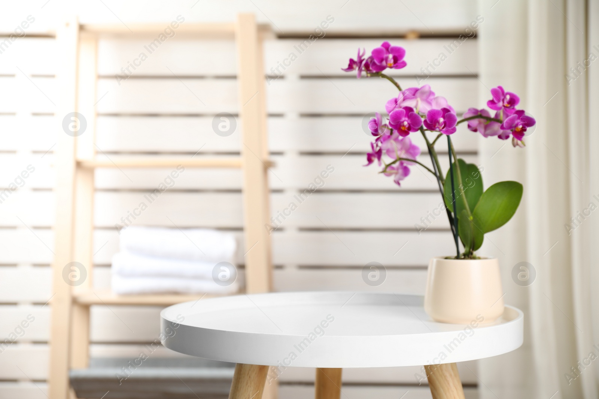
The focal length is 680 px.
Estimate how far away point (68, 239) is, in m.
1.378
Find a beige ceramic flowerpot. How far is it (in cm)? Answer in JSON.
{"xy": [464, 291], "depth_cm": 99.7}
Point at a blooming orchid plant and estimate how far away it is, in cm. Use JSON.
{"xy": [444, 122], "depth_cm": 97.6}
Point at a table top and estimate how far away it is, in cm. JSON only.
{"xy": [331, 330], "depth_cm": 97.2}
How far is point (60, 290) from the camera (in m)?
1.367
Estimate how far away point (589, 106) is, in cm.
125.3
